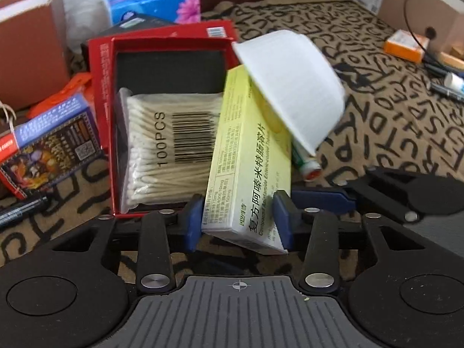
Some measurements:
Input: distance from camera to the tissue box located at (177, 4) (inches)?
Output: 14.2 in
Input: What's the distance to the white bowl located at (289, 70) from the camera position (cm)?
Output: 18.5 cm
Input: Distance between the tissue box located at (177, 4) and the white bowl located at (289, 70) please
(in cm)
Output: 25.4 cm
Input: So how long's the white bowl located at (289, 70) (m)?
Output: 0.089 m
